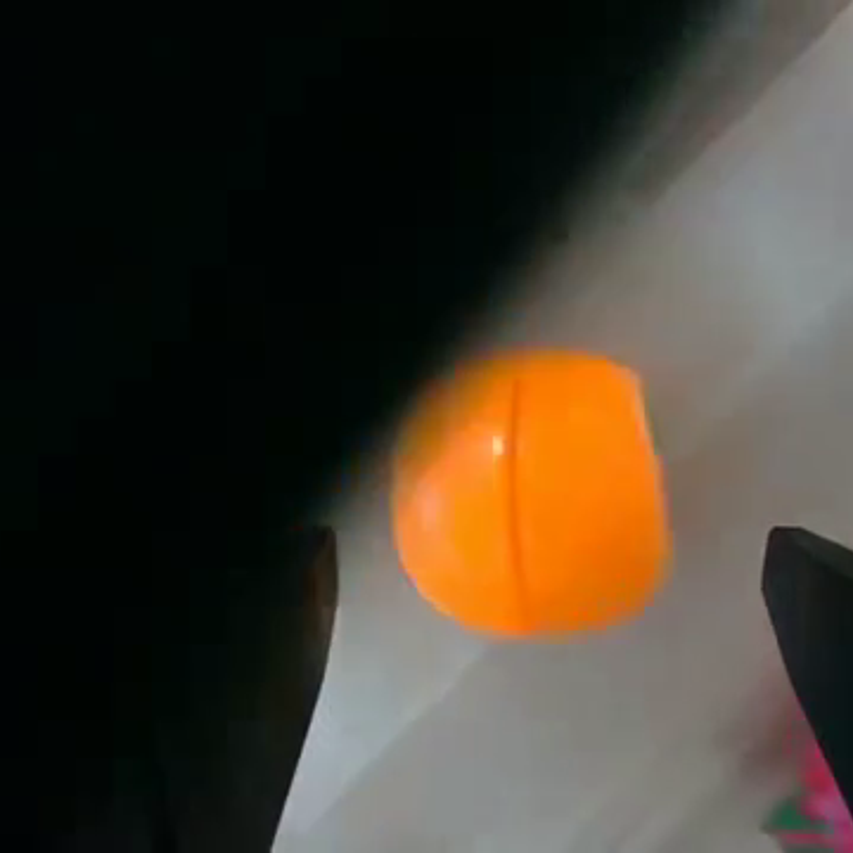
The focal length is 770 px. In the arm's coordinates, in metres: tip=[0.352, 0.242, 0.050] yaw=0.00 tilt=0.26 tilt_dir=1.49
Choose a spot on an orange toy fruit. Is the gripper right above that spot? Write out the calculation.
Orange toy fruit: pixel (529, 496)
Going straight down, the gripper lands at: (559, 546)
Offset right in the picture ≈ -0.005 m
Offset up in the picture ≈ 0.009 m
Picture right, in the arm's axes = (cos(yaw), sin(yaw)) = (cos(0.00), sin(0.00)) = (1.000, 0.000)
Picture up, in the arm's axes = (-sin(yaw), cos(yaw)) = (0.000, 1.000)
Move = offset right × picture right + offset up × picture up = -0.005 × (1.000, 0.000) + 0.009 × (0.000, 1.000) = (-0.005, 0.009) m
Target = tip + move = (0.352, 0.242) + (-0.005, 0.009) = (0.347, 0.251) m
Distance to move = √((-0.005)² + 0.009²) = 0.010 m
Lined up (within 0.02 m)? 0.010 < 0.02, so yes
